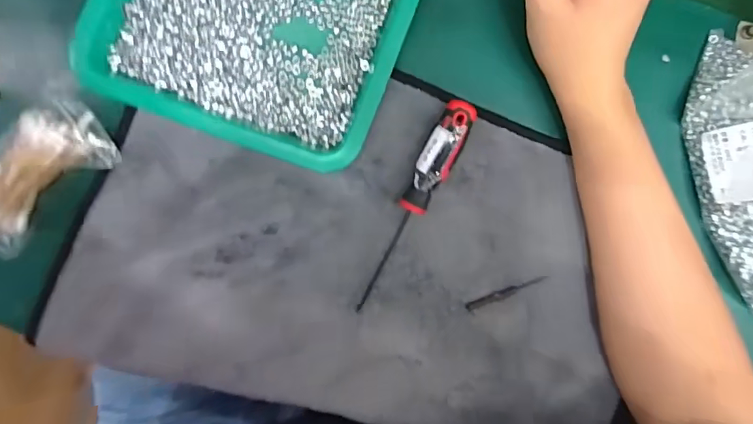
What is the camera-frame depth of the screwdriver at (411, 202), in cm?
32.7
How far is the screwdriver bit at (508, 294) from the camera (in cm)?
34.2
